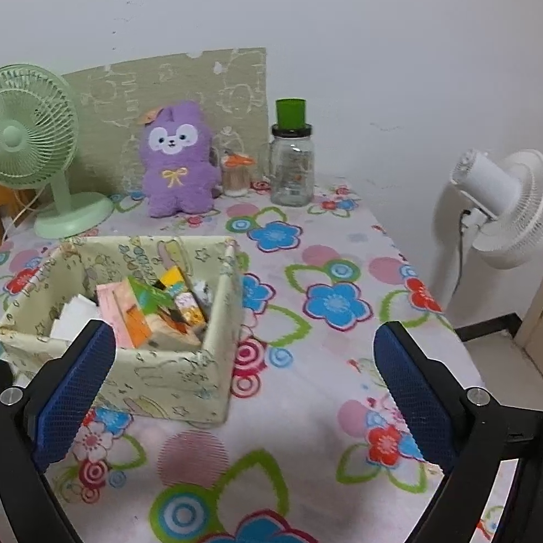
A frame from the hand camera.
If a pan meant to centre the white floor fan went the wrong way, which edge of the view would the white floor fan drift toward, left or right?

right

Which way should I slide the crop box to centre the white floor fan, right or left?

right

